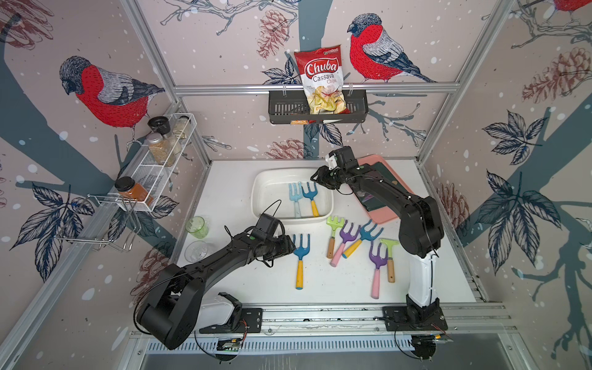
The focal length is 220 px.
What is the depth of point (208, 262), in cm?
50.1
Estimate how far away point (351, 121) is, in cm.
94.4
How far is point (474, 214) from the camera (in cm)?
89.4
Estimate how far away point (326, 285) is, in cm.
82.4
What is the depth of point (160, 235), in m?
0.89
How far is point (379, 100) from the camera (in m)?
1.05
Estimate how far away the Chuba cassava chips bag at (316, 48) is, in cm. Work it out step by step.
Opposite edges: (293, 51), (340, 44)
Real span: about 18.1 cm
Apparent span = sqrt((340 - 293)^2 + (51 - 44)^2) = 48 px
Distance from the camera = focal length * real span / apparent span = 220 * 18.1 / 48 = 83.0 cm
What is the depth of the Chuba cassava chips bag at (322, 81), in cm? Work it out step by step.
Opposite edges: (317, 48), (326, 114)
Real span: about 24.1 cm
Apparent span = sqrt((326 - 317)^2 + (114 - 48)^2) = 67 px
Distance from the camera = focal length * real span / apparent span = 220 * 24.1 / 67 = 79.1 cm
